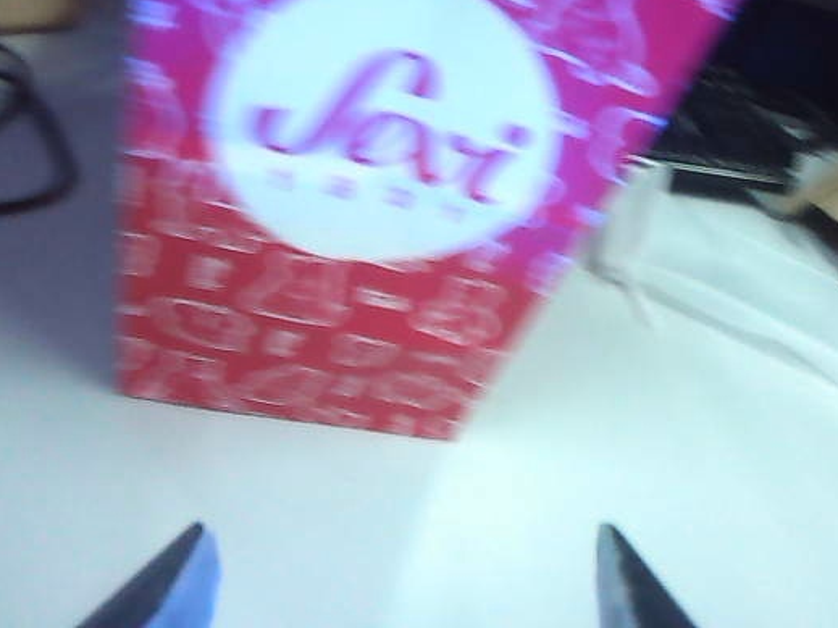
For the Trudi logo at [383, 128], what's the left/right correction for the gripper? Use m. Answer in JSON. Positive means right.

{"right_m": -0.014}

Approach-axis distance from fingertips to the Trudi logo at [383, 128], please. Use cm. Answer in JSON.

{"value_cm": 10.4}

